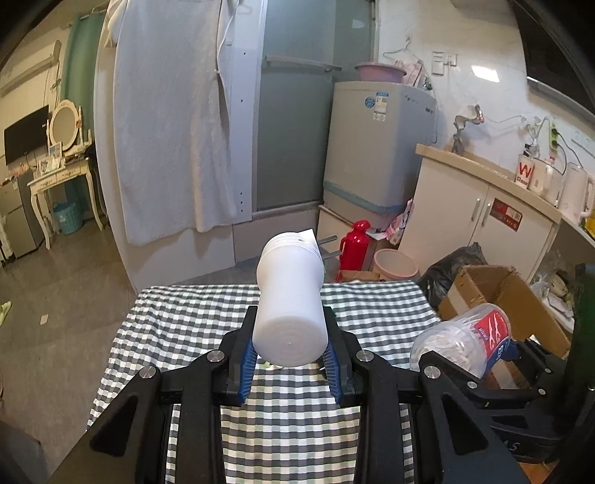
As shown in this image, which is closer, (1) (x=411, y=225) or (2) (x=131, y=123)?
(2) (x=131, y=123)

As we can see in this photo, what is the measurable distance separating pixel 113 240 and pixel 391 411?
2.077m

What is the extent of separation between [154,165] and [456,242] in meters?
1.338

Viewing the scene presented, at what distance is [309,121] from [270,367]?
1.240 meters

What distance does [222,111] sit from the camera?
2.663 feet

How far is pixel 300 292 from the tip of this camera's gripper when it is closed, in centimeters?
3.4

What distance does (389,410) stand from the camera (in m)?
0.052

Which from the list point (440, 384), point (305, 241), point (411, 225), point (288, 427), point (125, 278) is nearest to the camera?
point (440, 384)

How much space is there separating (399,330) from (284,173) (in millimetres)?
1090

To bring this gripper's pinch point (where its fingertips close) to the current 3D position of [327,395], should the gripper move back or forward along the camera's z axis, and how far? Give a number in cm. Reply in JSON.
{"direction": "forward", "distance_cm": 12.6}

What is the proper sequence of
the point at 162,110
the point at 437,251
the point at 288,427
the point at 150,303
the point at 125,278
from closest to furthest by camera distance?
the point at 288,427 → the point at 150,303 → the point at 162,110 → the point at 437,251 → the point at 125,278

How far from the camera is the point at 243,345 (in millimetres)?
86

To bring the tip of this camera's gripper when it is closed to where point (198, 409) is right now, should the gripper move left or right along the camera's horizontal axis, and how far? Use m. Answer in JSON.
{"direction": "left", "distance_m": 0.026}

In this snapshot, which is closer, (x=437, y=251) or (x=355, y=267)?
(x=437, y=251)

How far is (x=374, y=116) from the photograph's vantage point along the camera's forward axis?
0.887 metres

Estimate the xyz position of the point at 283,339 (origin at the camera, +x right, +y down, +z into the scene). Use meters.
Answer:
(-0.002, 0.034, 0.089)

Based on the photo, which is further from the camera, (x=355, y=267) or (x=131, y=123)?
(x=355, y=267)

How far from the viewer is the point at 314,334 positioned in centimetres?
8.9

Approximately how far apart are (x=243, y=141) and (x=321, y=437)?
1.134 meters

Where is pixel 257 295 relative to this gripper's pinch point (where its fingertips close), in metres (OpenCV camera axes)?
(-0.057, 0.037, 0.278)

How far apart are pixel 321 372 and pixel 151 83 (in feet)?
3.410

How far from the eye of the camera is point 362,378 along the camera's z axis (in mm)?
72

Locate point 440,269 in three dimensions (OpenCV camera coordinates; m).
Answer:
(0.646, 0.061, 0.826)

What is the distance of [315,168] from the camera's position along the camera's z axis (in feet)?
4.319

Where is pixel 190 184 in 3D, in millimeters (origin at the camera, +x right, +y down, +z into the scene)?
(-432, -312, 911)

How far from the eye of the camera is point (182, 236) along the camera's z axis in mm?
1036

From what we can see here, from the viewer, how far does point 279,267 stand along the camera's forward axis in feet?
0.406
